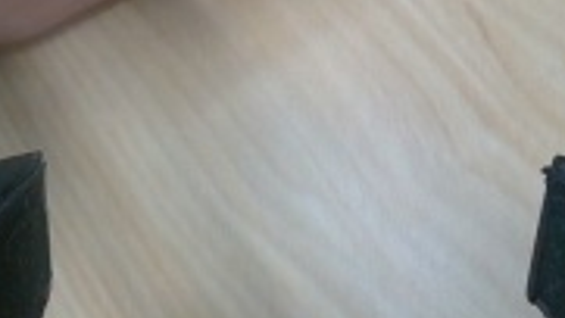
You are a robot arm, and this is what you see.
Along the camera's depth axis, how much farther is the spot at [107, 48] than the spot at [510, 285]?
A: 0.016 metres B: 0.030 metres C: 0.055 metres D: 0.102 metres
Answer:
C
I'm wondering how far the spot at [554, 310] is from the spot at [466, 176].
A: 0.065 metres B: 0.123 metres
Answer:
B
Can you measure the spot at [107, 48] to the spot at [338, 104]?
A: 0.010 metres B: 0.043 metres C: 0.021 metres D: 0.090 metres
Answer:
D
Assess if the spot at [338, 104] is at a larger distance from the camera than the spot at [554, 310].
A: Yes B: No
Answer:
A
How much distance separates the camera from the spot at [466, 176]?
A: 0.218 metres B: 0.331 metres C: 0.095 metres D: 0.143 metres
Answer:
A
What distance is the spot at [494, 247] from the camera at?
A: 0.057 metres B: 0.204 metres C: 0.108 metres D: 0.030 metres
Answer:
B
